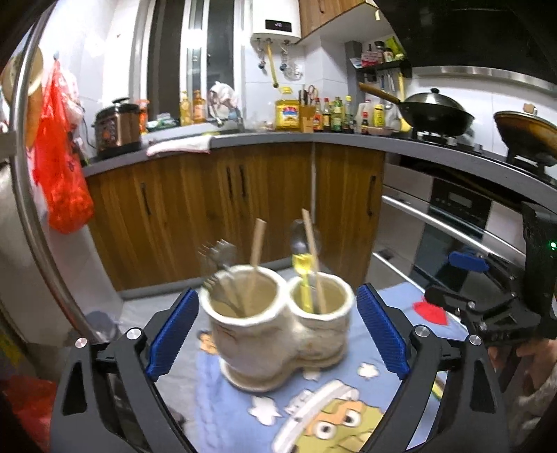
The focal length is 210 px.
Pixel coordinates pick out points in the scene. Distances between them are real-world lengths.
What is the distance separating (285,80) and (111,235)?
150.9 centimetres

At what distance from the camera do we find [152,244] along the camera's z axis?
92.9 cm

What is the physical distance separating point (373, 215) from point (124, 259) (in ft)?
3.861

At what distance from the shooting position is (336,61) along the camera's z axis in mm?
1126

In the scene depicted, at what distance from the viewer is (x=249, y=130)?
1.278m

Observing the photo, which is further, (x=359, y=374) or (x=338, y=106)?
(x=338, y=106)

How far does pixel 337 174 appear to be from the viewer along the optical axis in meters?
0.895

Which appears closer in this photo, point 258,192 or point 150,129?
point 258,192

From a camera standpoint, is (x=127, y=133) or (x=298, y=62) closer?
(x=127, y=133)

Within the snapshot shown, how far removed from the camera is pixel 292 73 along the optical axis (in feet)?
4.232

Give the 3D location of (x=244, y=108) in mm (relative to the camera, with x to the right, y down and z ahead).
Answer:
(-244, -861, 1336)

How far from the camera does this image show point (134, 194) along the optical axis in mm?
805

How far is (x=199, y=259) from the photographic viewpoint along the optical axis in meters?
1.062

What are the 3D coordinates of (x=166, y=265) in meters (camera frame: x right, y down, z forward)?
(-0.591, 0.184, 1.005)

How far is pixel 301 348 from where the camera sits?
0.217 m

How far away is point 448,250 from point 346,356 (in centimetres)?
42.5

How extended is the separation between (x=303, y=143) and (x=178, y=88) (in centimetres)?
107.3

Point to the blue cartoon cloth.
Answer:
(243, 417)
